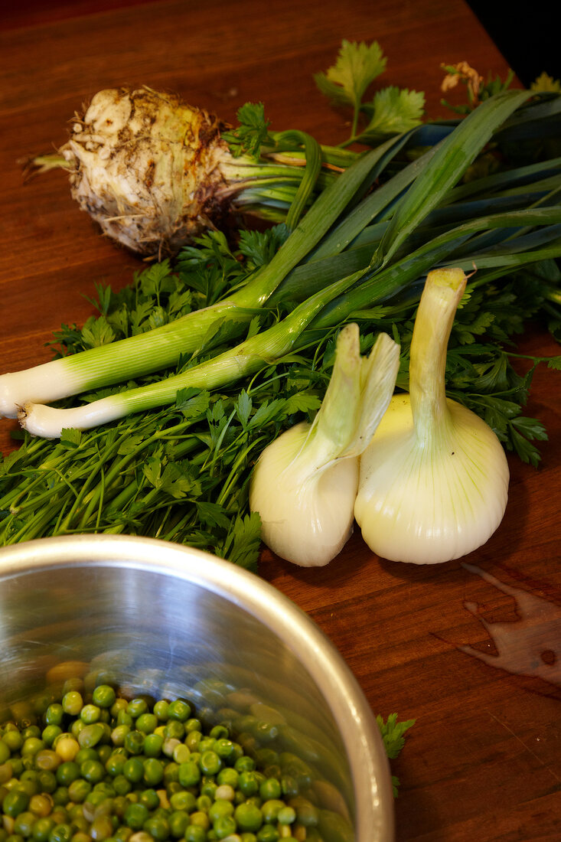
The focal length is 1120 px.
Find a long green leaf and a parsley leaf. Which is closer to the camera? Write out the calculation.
Long green leaf: pixel (447, 168), depth ≈ 61.0 cm
Parsley leaf: pixel (393, 739), depth ≈ 50.5 cm
Compare the depths: 50.5 < 61.0
Closer: parsley leaf
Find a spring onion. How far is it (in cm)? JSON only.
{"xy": [430, 453], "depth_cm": 54.5}
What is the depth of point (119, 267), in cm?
71.9
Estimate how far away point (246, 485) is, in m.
0.573
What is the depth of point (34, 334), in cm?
67.8
